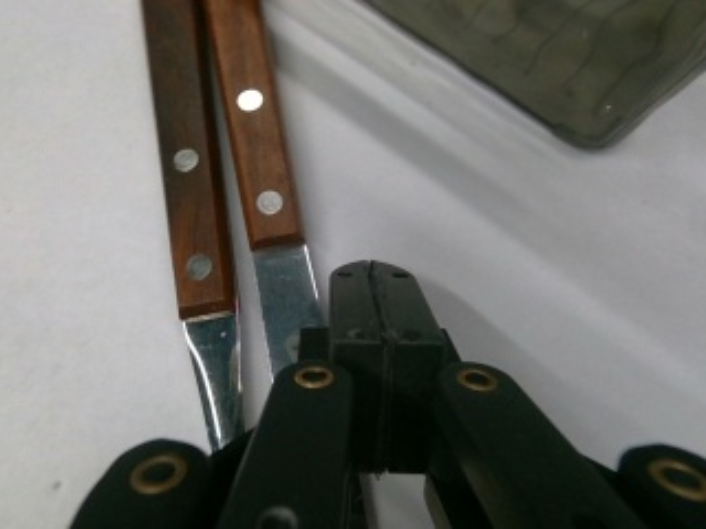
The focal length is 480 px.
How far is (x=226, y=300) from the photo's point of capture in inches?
4.03

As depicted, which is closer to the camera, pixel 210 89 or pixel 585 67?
pixel 585 67

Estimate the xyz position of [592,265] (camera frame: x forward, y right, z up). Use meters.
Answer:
(0.111, 0.053, 0.000)

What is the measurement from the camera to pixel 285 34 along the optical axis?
127 mm

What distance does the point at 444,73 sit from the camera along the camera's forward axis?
0.12m

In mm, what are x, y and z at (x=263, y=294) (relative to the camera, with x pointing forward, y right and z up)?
(106, -20, -7)

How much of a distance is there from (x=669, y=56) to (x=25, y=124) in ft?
0.48

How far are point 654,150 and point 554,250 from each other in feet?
0.12

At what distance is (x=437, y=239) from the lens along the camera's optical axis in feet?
0.37

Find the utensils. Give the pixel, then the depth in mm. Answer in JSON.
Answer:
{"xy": [261, 164], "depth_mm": 110}

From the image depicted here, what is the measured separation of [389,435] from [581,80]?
0.08 meters

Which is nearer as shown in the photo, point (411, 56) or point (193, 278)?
point (193, 278)

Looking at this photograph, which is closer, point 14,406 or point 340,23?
point 14,406

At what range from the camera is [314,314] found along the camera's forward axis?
0.304ft

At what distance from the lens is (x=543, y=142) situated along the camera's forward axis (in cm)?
11.9

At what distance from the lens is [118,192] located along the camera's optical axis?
0.376 ft

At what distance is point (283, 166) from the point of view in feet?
0.36
